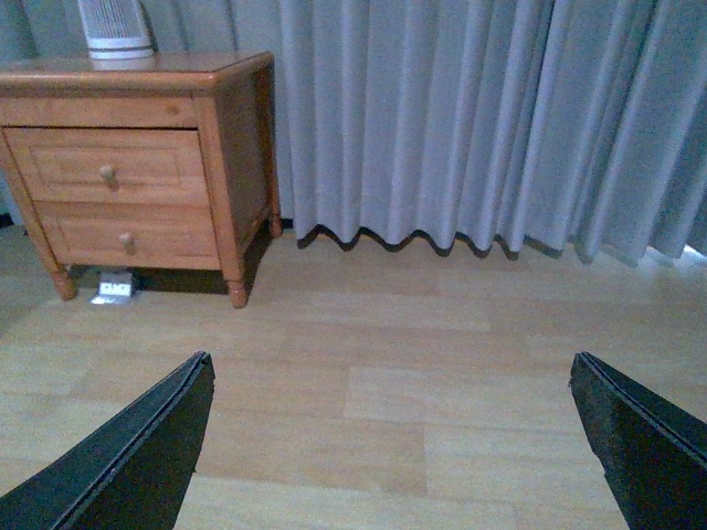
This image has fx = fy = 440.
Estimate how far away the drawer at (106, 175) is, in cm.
86.2
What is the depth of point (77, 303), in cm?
107.5
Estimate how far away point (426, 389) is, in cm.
82.3
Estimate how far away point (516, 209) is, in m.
1.08
